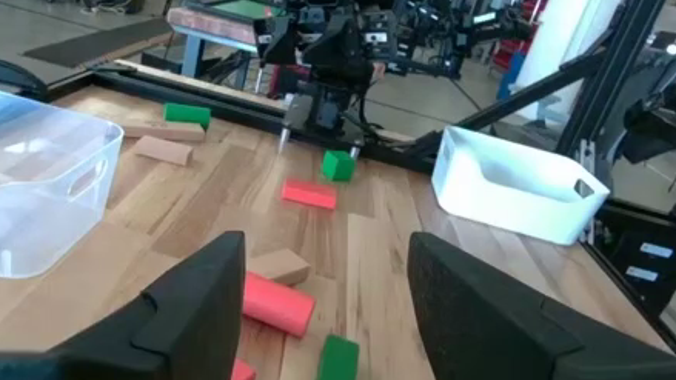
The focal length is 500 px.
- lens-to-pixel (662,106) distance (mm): 1002
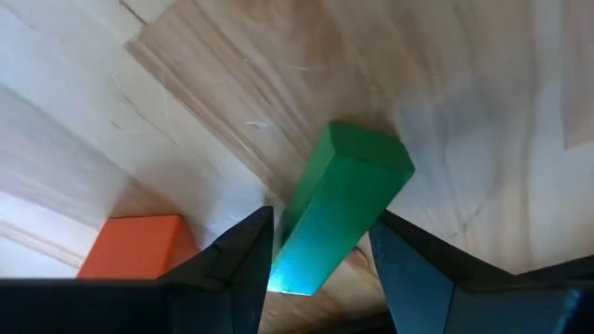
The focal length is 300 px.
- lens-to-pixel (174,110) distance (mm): 81
